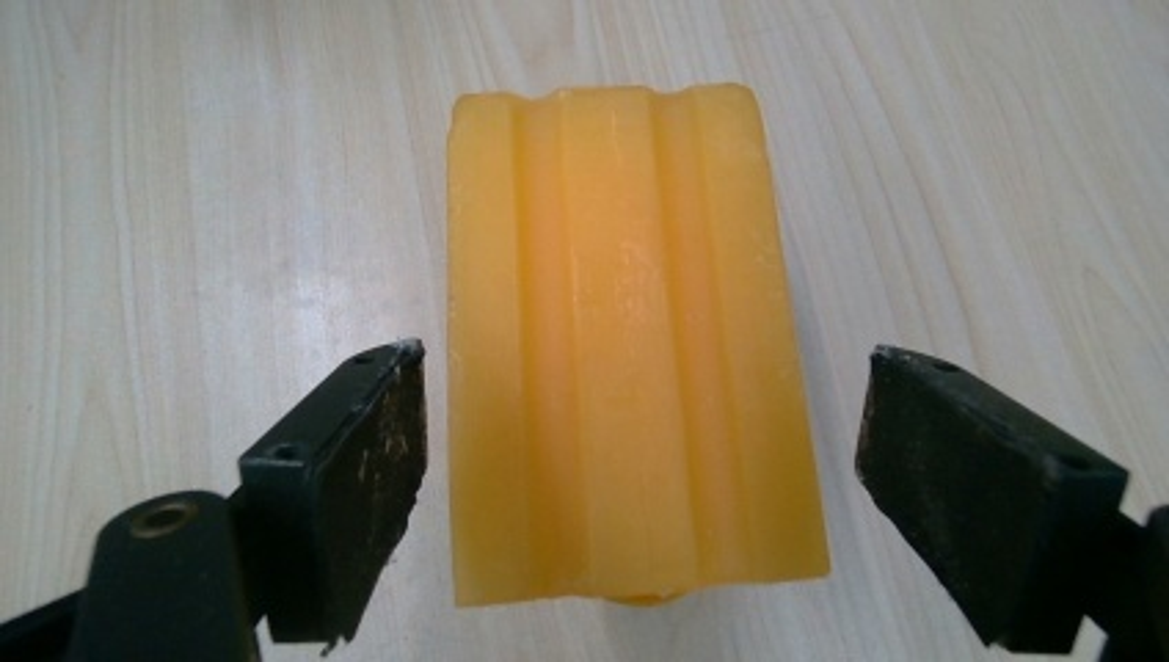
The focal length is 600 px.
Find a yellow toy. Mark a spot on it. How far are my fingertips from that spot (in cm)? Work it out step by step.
Where the fingertips would meet: at (630, 365), depth ≈ 11.2 cm
Yellow toy: at (635, 343), depth ≈ 12.0 cm
Ahead = object depth − fingertip depth = 12.0 − 11.2 = 0.8 cm
Right of the fingertips ≈ 0.2 cm
Down from the fingertips ≈ -0.4 cm
Distance = √(ahead² + right² + down²) = √(0.8² + 0.2² + (-0.4)²) = 0.9 cm
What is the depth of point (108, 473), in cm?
19.6
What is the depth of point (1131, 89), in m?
0.238
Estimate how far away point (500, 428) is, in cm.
11.6
